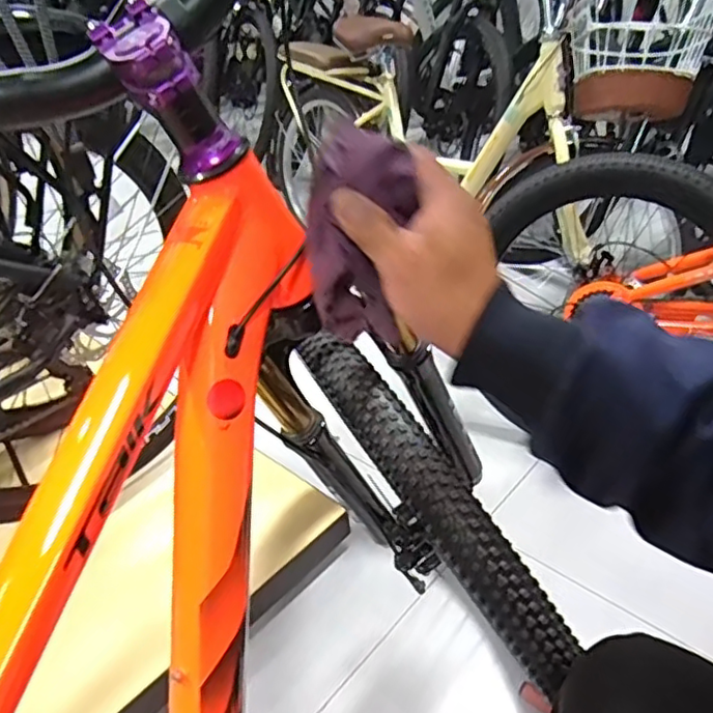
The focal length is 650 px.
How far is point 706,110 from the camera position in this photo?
68.93 inches

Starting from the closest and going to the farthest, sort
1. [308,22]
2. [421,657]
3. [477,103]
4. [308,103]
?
[421,657]
[308,103]
[308,22]
[477,103]

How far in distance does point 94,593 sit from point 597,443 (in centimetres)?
103.8

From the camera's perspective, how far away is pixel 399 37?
161.6 cm

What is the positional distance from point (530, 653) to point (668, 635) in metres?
0.58

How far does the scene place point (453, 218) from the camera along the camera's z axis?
383mm

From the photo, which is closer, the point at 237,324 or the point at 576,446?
the point at 576,446

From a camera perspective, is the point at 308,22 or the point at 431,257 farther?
the point at 308,22

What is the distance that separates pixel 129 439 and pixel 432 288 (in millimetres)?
190

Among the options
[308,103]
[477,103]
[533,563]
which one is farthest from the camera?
[477,103]

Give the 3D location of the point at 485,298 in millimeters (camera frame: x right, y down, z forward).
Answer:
(75, -33, 378)

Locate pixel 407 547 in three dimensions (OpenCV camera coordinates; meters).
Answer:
(0.057, 0.211, 0.718)

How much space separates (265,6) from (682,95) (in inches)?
61.73

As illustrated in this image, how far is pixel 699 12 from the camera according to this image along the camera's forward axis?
48.78 inches

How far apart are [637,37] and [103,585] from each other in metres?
1.51

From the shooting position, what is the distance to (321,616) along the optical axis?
43.68 inches

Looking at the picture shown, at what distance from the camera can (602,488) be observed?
14.75 inches

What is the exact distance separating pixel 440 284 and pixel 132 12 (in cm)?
24.4

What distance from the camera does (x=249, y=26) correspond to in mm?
2284

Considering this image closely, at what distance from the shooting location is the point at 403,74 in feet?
6.47

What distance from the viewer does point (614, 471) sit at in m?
0.36

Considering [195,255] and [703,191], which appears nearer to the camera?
[195,255]

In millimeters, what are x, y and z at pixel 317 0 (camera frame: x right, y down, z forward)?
(-136, -1241, 2262)
